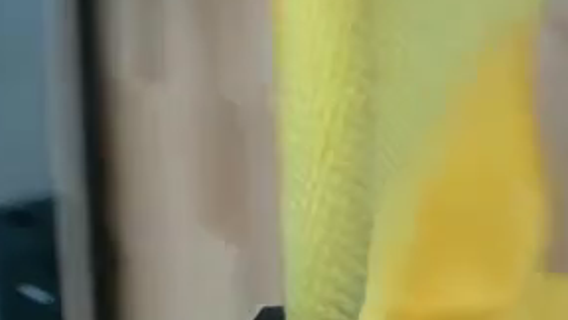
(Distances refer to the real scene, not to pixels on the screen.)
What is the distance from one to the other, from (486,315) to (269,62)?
20.1 cm

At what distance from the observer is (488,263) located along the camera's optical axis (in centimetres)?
35.7

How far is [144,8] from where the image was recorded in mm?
455

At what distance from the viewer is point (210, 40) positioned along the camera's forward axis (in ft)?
1.427

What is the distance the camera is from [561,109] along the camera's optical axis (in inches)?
14.03

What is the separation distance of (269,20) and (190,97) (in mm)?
73

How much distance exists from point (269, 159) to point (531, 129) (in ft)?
0.503

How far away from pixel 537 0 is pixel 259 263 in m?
0.219

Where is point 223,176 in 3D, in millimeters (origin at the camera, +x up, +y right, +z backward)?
(-12, -40, -423)

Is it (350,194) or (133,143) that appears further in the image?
(133,143)

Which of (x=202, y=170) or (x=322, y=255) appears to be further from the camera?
(x=202, y=170)

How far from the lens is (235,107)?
0.423 metres

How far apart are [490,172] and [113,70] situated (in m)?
0.266

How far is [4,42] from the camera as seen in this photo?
1.560 m

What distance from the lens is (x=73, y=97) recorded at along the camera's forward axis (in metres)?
0.459

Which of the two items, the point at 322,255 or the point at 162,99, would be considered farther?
the point at 162,99

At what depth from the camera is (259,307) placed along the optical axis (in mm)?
406

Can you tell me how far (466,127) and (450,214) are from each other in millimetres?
48

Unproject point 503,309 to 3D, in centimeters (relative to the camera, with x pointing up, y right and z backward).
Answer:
(-8.2, 12.0, -35.5)

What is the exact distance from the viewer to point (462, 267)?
1.174ft

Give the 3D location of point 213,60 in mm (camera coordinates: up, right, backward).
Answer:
(66, -48, -432)
